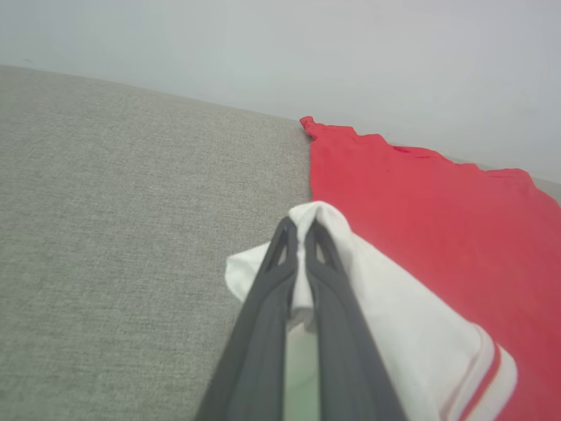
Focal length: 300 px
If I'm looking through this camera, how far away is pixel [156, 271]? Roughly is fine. The z-distance from the camera to pixel [156, 271] is 18 cm.
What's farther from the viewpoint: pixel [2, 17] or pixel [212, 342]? Measured from the camera, the farther of pixel [2, 17] and pixel [212, 342] is pixel [2, 17].
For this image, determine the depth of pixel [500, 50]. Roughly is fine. Pixel [500, 50] sits 47 cm from the camera.
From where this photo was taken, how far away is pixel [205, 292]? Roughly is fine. The estimated depth of pixel [205, 292] from the camera is 17 cm.
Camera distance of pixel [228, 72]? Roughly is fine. Looking through the camera, pixel [228, 72] is about 50 cm away.
